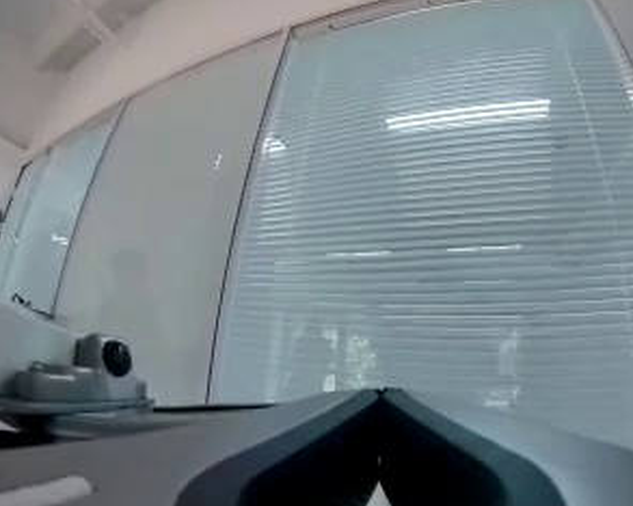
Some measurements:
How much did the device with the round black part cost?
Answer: The photo can't show what that device cost.
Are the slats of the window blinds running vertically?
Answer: No, the slats of the blinds run horizontally.
Is the blinds located at (465,245) more distant from the camera than 50 centimeters?
Answer: yes
Compared with pixel (348,373), is pixel (98,202) farther from the camera?
Answer: yes
Work out how far pixel (119,120) is from the camera's viewpoint.
Answer: 155.4 centimeters
Need the farther of pixel (394,301) and pixel (316,120) from the camera.
Answer: pixel (316,120)
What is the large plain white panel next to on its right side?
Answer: The window with blinds
